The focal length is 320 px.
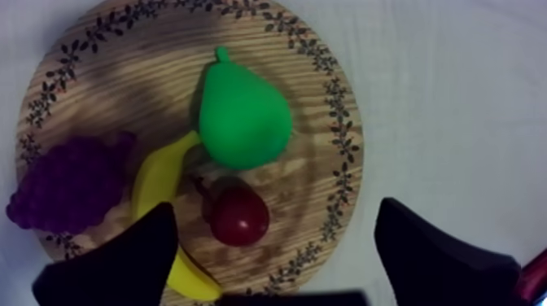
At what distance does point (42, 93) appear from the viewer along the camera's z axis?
0.700ft

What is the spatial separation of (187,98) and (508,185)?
0.517m

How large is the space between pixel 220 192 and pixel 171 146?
6.2cm

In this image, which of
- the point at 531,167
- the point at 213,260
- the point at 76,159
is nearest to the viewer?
the point at 76,159

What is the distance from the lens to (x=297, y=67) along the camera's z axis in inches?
11.03

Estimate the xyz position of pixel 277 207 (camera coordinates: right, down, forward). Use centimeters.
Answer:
(0.5, 5.0, 30.2)

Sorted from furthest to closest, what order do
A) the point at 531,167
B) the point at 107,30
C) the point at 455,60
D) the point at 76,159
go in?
the point at 531,167 → the point at 455,60 → the point at 107,30 → the point at 76,159

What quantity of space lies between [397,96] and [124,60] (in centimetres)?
28.0

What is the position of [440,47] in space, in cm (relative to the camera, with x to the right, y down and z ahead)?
(21.2, -13.6, 34.1)

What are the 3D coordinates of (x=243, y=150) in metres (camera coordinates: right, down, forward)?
(-0.021, -0.003, 0.226)

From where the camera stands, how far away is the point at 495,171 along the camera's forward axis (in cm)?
40.9

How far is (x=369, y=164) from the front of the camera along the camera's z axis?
331mm

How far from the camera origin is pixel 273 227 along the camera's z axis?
11.99 inches

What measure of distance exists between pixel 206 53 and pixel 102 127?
110 mm

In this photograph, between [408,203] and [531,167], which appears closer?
[408,203]

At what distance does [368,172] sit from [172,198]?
0.668 feet

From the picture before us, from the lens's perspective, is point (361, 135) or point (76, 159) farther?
point (361, 135)

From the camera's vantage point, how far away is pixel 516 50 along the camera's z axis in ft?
1.305

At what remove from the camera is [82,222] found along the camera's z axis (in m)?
0.208

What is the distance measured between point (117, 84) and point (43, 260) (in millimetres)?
194

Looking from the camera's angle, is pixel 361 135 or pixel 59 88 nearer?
pixel 59 88

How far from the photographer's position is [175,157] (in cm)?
24.9

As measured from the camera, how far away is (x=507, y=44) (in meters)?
0.388
